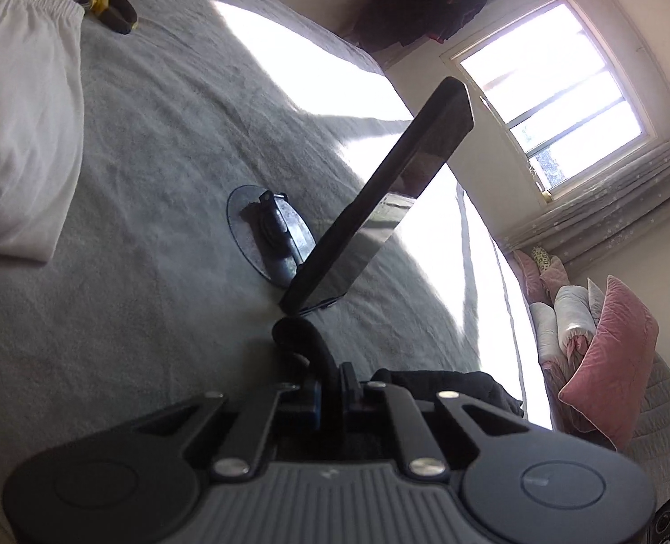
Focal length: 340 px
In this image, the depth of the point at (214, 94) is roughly 24.7 cm.
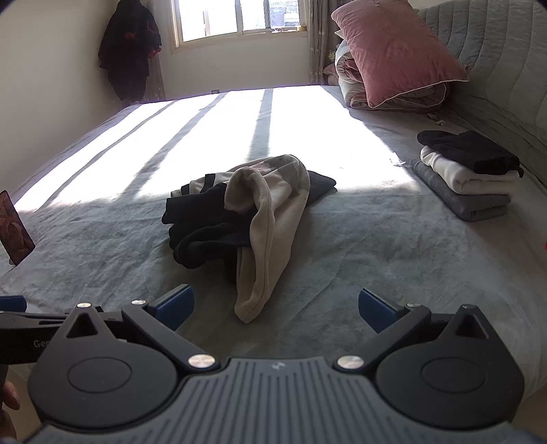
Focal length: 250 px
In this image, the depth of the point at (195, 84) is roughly 226.7 cm.
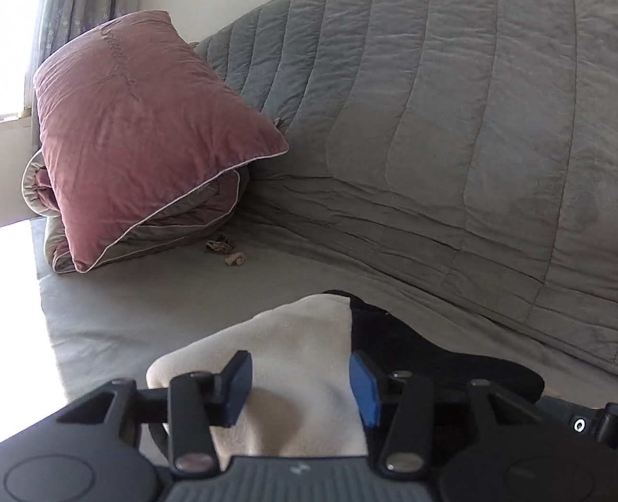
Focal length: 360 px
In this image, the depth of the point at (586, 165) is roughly 34.7 cm.
